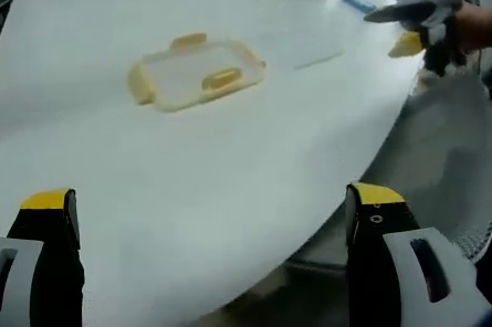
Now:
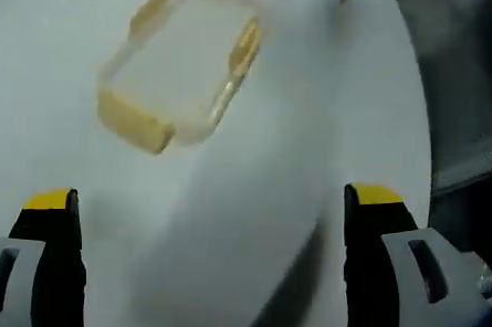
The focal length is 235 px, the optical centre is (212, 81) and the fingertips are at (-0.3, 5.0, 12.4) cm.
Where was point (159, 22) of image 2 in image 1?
[193, 51]
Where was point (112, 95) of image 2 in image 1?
[138, 68]
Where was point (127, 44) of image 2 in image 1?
[167, 52]
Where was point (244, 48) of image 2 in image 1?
[218, 81]
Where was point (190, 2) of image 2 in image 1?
[219, 49]
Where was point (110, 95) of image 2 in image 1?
[137, 68]
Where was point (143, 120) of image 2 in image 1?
[143, 85]
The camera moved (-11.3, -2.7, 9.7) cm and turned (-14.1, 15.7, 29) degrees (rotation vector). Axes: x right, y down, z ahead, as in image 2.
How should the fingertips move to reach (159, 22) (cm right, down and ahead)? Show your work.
In image 1: (193, 51)
Lens distortion: small
Without the rotation = (193, 51) rotated by (14.1, -15.7, -29) degrees = (94, 20)
Disparity in x = 94 − 159 = -65 px
Pixels from centre = 94 − 212 = -118 px
Depth = (focal length × move right − pixels from centre × move ahead) ÷ disparity = (235 × (-11.3) − (-118) × 9.7) ÷ (-65) = (-2655.5 − (-1144.6)) ÷ (-65) = -1510.9 ÷ (-65) = 23.2 cm
Right of the camera ≈ -5.5 cm
Down from the camera ≈ -6.0 cm
From the fingertips = (right, down, depth) − fingertips = (-5.5, -6.0, 23.2) − (-0.3, 5.0, 12.4) = (-5.2, -11.0, 10.8) cm
Would the fingertips close on that exact spot? no
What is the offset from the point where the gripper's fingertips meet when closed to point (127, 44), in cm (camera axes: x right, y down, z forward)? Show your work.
In image 1: (167, 52)
Lens distortion: small
Without the rotation = (167, 52) rotated by (14.1, -15.7, -29) degrees = (67, 34)
Disparity in x = 67 − 127 = -60 px
Pixels from centre = 67 − 212 = -145 px
Depth = (focal length × move right − pixels from centre × move ahead) ÷ disparity = (235 × (-11.3) − (-145) × 9.7) ÷ (-60) = (-2655.5 − (-1406.5)) ÷ (-60) = -1249 ÷ (-60) = 20.8 cm
Right of the camera ≈ -7.9 cm
Down from the camera ≈ -3.4 cm
From the fingertips = (right, down, depth) − fingertips = (-7.9, -3.4, 20.8) − (-0.3, 5.0, 12.4) = (-7.6, -8.4, 8.4) cm
Would the fingertips close on that exact spot? no
